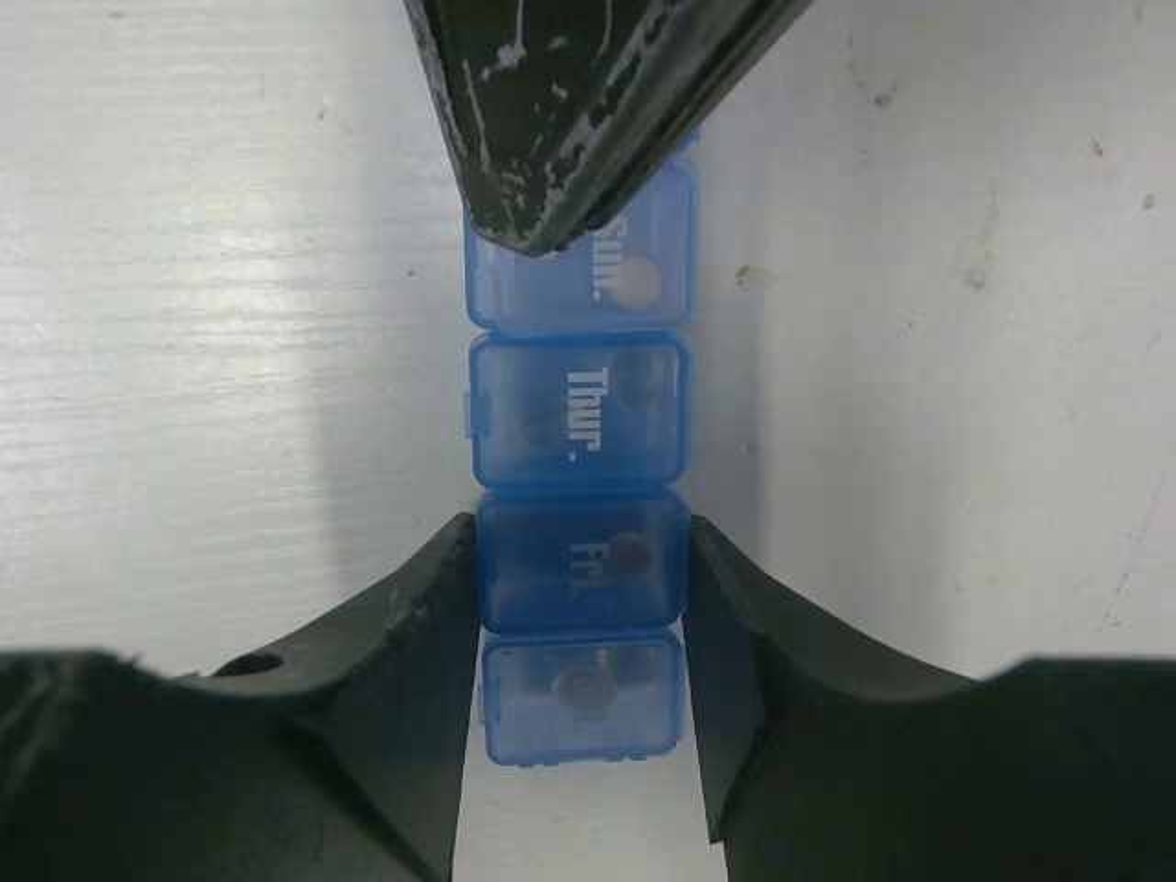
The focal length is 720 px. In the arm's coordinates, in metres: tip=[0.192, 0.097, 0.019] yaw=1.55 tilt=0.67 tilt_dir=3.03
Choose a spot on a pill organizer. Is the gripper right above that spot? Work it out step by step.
Pill organizer: at (601, 697)
Spot straight below the gripper: (584, 530)
Gap right in the image: about 0.003 m
Gap up in the image: about -0.028 m
Image right, in the arm's axes = (cos(yaw), sin(yaw)) = (cos(1.55), sin(1.55)) = (0.021, 1.000)
Image up, in the arm's axes = (-sin(yaw), cos(yaw)) = (-1.000, 0.021)
Move = gap right * image right + gap up * image up = 0.003 * (0.021, 1.000) + (-0.028) * (-1.000, 0.021) = (0.028, 0.002) m
Target = tip + move = (0.192, 0.097) + (0.028, 0.002) = (0.220, 0.099) m
Length of the move = sqrt(0.028^2 + 0.002^2) = 0.028 m
Lined up (within 0.02 m)? 0.028 >= 0.02, so no
